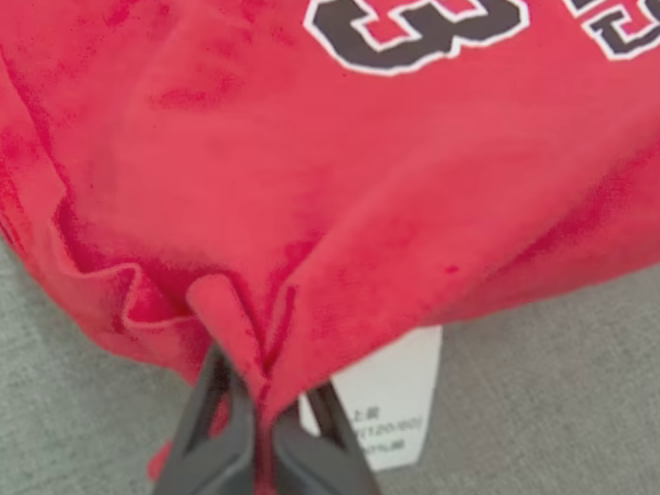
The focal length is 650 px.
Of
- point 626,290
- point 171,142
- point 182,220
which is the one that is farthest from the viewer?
point 626,290

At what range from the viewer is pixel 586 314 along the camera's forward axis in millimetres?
221

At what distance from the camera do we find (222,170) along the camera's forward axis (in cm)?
16.8

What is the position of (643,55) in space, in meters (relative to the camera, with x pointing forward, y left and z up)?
(0.240, -0.106, 0.065)

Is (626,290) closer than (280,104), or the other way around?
(280,104)

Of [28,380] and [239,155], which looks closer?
[28,380]

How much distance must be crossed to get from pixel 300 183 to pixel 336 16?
0.08 m

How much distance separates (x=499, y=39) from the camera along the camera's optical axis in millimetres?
232

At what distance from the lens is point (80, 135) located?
6.97 inches

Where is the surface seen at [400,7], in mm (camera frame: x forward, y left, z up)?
(230, -23, 80)

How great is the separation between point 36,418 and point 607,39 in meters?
0.22

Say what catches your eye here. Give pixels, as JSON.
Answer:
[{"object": "white care label", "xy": [388, 398]}]

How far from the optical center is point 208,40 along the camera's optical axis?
0.638ft

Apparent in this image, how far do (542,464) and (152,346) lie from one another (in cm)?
12.4

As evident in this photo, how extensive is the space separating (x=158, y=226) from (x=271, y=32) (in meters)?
0.09

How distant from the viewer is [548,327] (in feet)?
0.70

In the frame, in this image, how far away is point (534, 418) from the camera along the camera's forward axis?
0.20 m

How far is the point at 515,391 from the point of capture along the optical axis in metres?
0.20
